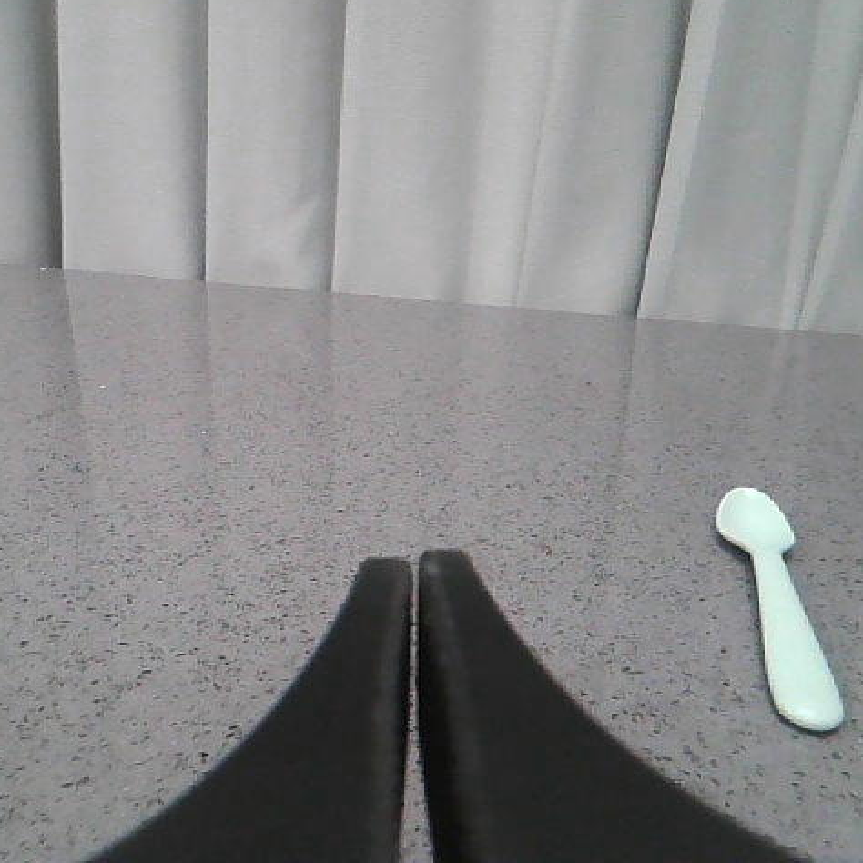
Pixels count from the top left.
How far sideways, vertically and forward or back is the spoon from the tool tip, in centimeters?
Right by 13.5 cm, then down by 13.4 cm, then forward by 14.3 cm.
